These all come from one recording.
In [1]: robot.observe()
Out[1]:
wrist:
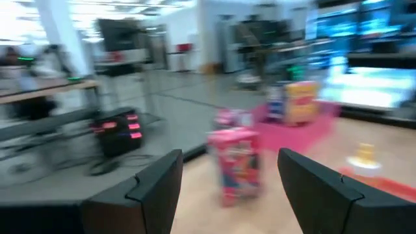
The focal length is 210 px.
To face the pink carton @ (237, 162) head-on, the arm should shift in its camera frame down.
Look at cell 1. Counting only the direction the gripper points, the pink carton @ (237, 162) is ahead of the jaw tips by 19.7 centimeters.
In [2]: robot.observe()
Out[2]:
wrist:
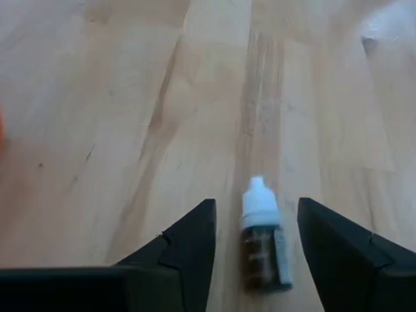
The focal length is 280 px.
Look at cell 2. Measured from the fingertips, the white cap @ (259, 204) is 0.7 centimeters away.
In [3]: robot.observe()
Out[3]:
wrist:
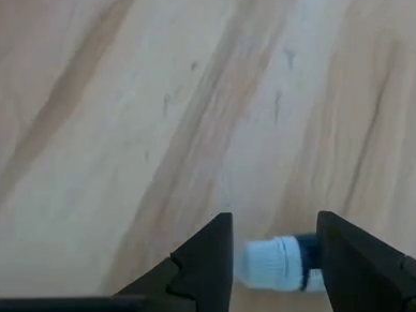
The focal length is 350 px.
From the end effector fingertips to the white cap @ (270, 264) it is 1.3 centimeters.
